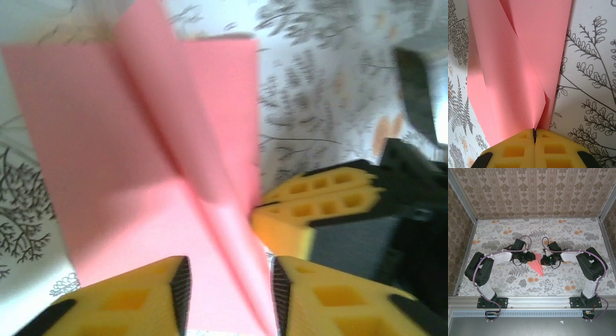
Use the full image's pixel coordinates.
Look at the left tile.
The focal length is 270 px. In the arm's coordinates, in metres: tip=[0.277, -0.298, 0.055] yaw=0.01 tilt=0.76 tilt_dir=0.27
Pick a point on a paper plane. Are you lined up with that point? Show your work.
Paper plane: pixel (140, 141)
Where the gripper would land if lowered vertically: (171, 228)
Offset right in the picture ≈ -0.011 m
Offset up in the picture ≈ 0.041 m
Picture right, in the arm's axes = (cos(yaw), sin(yaw)) = (cos(0.01), sin(0.01)) = (1.000, 0.010)
Picture up, in the arm's axes = (-sin(yaw), cos(yaw)) = (-0.010, 1.000)
Move = offset right * picture right + offset up * picture up = -0.011 * (1.000, 0.010) + 0.041 * (-0.010, 1.000) = (-0.011, 0.041) m
New position = tip + move = (0.277, -0.298) + (-0.011, 0.041) = (0.266, -0.257) m
Distance to move = sqrt((-0.011)^2 + 0.041^2) = 0.042 m
Lined up (within 0.02 m)? 0.042 >= 0.02, so no
